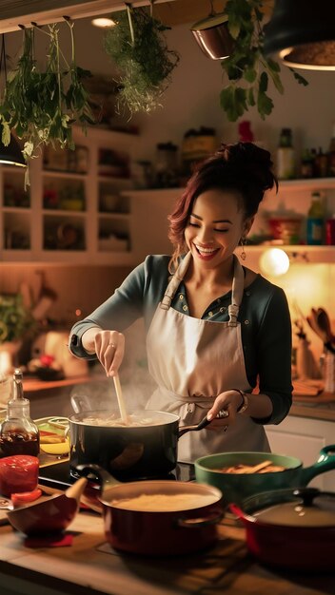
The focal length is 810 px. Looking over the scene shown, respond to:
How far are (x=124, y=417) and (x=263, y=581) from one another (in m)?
0.64

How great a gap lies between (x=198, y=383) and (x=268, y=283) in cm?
37

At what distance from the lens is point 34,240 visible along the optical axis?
4.84 metres

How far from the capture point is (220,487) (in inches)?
59.9

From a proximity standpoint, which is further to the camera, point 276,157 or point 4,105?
point 276,157

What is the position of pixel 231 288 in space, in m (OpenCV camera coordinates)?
(0.19, -0.03, 2.44)

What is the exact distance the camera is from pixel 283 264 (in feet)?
14.9

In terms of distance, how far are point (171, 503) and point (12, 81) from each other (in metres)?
1.34

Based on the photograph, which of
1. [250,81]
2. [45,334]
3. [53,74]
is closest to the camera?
[250,81]

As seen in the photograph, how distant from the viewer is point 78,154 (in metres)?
5.09

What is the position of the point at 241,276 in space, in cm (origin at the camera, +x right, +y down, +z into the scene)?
(22, -6, 243)

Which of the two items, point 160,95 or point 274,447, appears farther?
point 274,447

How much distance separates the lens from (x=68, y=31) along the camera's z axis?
5090 millimetres

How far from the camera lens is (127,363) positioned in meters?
4.93

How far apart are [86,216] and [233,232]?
2.96 metres

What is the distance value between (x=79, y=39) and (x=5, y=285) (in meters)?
1.67

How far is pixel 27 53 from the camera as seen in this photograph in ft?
7.26

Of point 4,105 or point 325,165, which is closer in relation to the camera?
point 4,105

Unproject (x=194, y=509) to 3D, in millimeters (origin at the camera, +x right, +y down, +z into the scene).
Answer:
(46, 357, 1354)

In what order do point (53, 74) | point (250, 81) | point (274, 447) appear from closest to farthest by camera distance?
point (250, 81), point (53, 74), point (274, 447)

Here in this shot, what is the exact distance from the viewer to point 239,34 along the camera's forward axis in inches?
63.2

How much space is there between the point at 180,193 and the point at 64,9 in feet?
10.4

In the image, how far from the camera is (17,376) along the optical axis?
195cm
